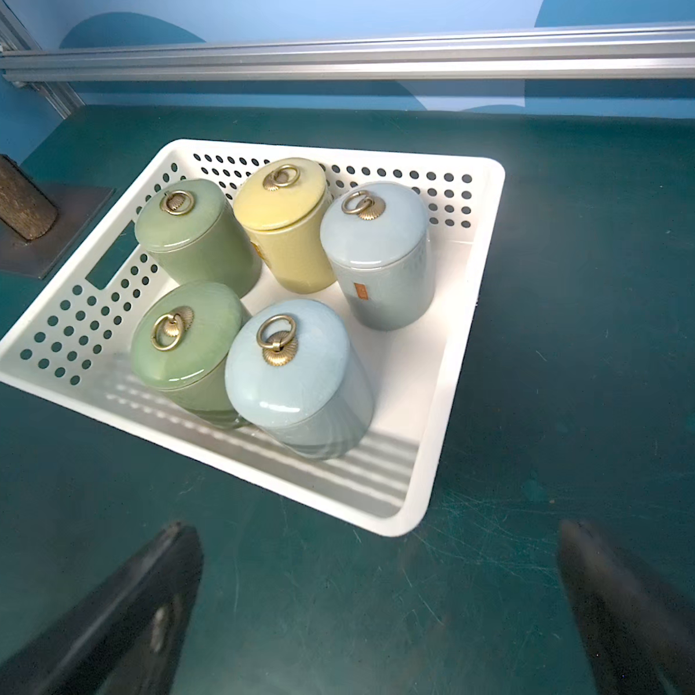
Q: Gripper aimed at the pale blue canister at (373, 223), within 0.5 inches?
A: no
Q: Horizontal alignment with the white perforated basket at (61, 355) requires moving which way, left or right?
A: left
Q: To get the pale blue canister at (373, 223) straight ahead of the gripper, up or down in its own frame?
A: up
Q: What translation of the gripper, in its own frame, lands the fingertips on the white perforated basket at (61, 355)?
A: 10.3 inches left, 2.9 inches down and 8.6 inches forward
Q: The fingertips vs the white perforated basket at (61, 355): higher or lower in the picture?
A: lower
